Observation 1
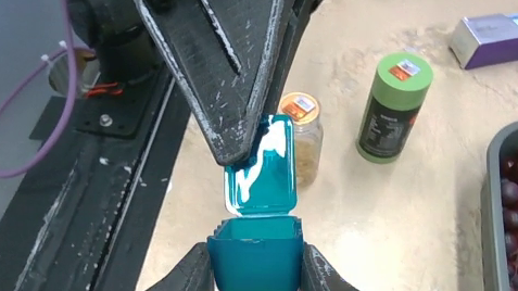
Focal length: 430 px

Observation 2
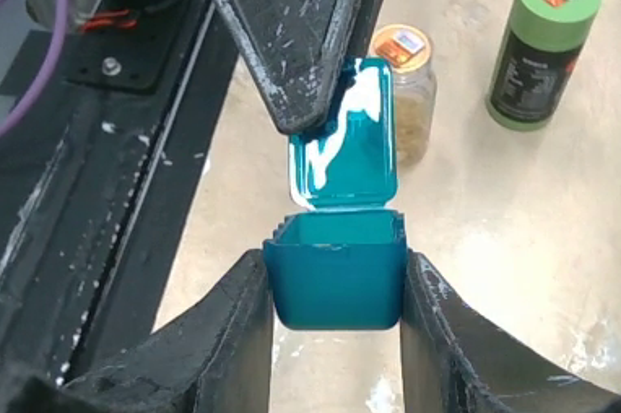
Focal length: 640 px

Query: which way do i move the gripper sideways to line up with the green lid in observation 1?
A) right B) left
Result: A
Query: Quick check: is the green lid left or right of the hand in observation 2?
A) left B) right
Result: B
